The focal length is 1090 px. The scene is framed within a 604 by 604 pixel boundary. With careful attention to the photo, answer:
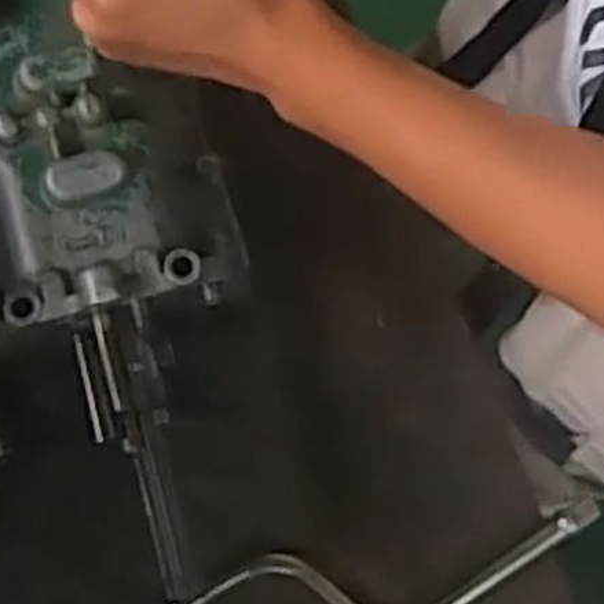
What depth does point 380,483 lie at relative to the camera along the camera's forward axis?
2.014ft

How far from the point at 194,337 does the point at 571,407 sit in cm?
22.0

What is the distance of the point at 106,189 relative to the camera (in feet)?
1.51

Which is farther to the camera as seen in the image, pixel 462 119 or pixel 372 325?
pixel 372 325

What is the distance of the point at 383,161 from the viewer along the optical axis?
41.5 cm

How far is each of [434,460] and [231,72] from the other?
27.6 cm

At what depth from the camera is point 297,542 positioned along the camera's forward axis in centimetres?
60.5

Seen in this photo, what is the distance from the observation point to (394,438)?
2.030ft

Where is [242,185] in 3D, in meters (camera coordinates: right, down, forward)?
(-0.035, -0.069, 0.640)

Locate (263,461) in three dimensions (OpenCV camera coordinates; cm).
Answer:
(-2.2, 8.8, 60.8)

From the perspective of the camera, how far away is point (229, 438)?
60.5cm

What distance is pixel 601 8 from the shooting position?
1.610ft

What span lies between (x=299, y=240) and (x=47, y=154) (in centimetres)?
20.9

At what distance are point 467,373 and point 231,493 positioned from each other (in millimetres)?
149

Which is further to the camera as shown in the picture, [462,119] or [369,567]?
[369,567]

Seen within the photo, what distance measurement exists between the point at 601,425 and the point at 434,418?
9.2 cm

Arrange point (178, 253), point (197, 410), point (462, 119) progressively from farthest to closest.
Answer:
point (197, 410) > point (178, 253) > point (462, 119)

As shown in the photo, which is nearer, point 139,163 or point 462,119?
point 462,119

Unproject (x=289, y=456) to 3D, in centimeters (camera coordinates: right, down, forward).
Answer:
(-0.7, 8.5, 61.0)

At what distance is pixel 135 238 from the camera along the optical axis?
18.41 inches

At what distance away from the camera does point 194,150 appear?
1.720 feet

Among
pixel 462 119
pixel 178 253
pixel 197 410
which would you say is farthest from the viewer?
pixel 197 410

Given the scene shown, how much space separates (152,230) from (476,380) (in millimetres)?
239
